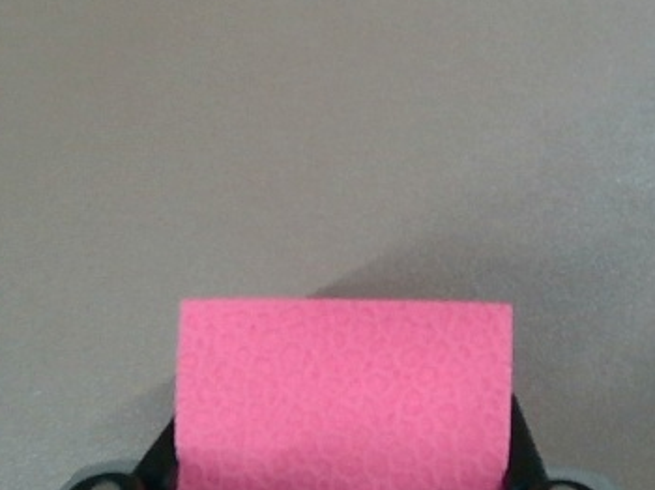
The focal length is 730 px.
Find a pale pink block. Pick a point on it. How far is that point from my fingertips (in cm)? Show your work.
Where the fingertips would meet: at (353, 448), depth: about 16.4 cm
Pale pink block: at (345, 423), depth: about 11.8 cm
Ahead = object depth - fingertip depth = 11.8 - 16.4 = -4.6 cm
Right of the fingertips: about 0.2 cm
Down from the fingertips: about -2.2 cm
Straight-line distance = sqrt(ahead^2 + right^2 + down^2) = sqrt((-4.6)^2 + 0.2^2 + (-2.2)^2) = 5.1 cm
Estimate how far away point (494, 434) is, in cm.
11.8
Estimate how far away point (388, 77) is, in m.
0.205
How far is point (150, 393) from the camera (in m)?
0.181
